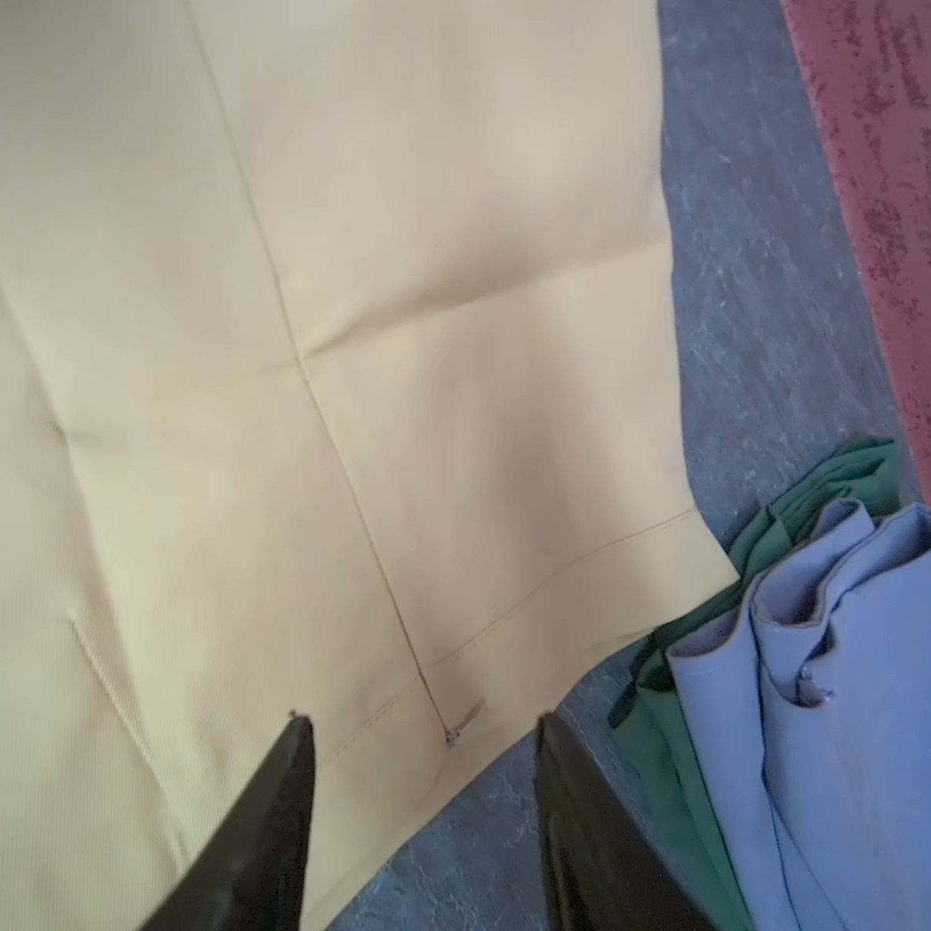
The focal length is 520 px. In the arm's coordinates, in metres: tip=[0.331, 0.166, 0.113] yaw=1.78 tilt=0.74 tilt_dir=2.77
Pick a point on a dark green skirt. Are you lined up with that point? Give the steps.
Dark green skirt: at (680, 790)
Where the gripper would land if lowered straight down: (291, 644)
Offset right in the image ≈ 0.185 m
Offset up in the image ≈ -0.076 m
Image right, in the arm's axes = (cos(yaw), sin(yaw)) = (cos(1.78), sin(1.78)) = (-0.208, 0.978)
Image up, in the arm's axes = (-sin(yaw), cos(yaw)) = (-0.978, -0.208)
Move = offset right × image right + offset up × image up = 0.185 × (-0.208, 0.978) + (-0.076) × (-0.978, -0.208) = (0.036, 0.197) m
Target = tip + move = (0.331, 0.166) + (0.036, 0.197) = (0.367, 0.363) m
Length of the move = √(0.036² + 0.197²) = 0.200 m
Lined up (within 0.02 m)? 0.200 ≥ 0.02, so no
